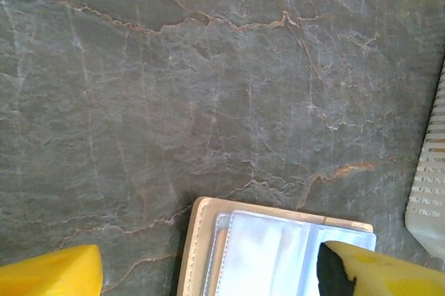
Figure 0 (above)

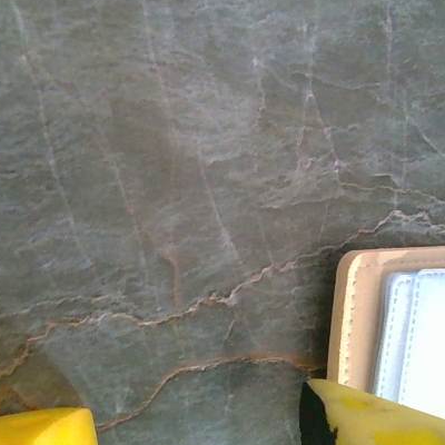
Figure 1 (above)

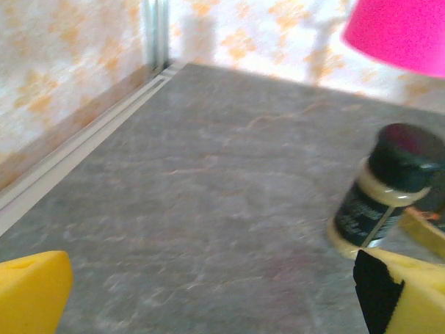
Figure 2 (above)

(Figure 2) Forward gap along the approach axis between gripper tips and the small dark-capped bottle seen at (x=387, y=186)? 8.5 centimeters
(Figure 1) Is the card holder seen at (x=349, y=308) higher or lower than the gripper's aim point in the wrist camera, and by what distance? Up: 1.6 centimeters
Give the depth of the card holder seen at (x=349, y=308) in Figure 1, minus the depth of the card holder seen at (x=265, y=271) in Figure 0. -5.8 centimeters
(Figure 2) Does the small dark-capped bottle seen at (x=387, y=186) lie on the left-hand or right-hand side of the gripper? Right
